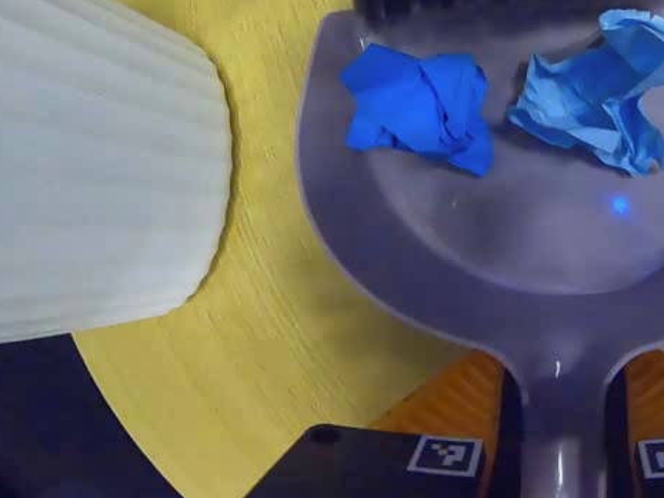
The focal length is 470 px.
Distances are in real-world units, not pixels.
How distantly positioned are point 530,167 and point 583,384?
0.084m

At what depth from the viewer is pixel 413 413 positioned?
109 mm

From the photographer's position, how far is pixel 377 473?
0.268 feet

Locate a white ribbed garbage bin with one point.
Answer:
(49, 154)

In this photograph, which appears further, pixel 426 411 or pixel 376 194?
pixel 376 194

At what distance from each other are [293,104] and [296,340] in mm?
122

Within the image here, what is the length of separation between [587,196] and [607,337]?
5.6 cm

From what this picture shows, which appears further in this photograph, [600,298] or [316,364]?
[316,364]

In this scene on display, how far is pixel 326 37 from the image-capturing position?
152mm

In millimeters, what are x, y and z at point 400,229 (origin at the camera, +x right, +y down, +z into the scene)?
(25, -8, 165)

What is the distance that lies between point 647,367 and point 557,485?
50 mm

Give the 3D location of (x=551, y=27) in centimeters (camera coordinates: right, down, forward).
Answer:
(6.8, -8.6, 12.4)

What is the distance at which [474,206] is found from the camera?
0.509 ft

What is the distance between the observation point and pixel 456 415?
0.104 m

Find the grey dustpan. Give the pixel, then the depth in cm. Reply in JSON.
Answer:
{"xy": [563, 254], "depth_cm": 14.1}

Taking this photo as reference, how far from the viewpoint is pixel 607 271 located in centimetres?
13.3

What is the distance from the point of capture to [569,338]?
0.123 m

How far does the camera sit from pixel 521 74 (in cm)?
13.4
